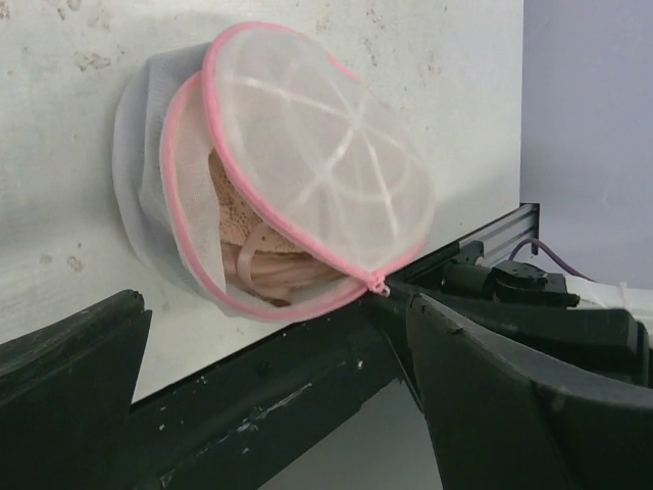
the laundry bag at (274,189) approach depth from the fingertips = 7.0 cm
